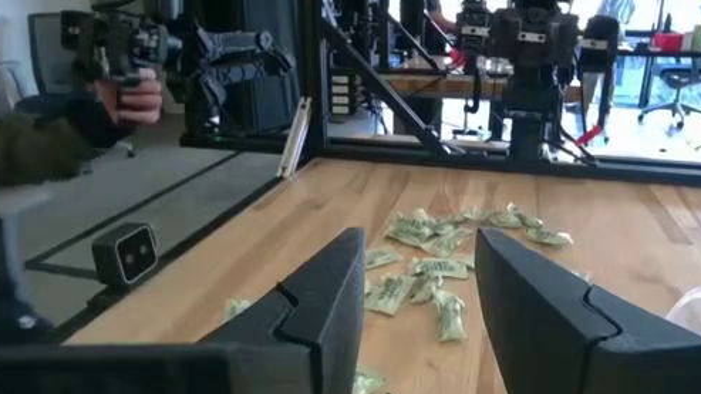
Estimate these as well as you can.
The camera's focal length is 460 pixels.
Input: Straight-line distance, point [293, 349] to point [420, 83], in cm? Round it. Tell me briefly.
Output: The segment joining point [293, 349] and point [420, 83] has a length of 172 cm.
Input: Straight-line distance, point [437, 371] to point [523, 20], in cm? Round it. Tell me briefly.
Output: The segment joining point [437, 371] and point [523, 20] has a length of 42 cm.
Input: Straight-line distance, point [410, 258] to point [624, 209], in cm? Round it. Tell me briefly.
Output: The segment joining point [410, 258] and point [624, 209] has a length of 31 cm.
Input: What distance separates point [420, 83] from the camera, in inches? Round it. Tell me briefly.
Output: The camera sees point [420, 83] at a depth of 67 in.
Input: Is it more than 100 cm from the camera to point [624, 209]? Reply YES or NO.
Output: NO
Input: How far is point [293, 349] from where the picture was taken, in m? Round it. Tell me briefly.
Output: The estimated depth of point [293, 349] from the camera is 0.06 m.
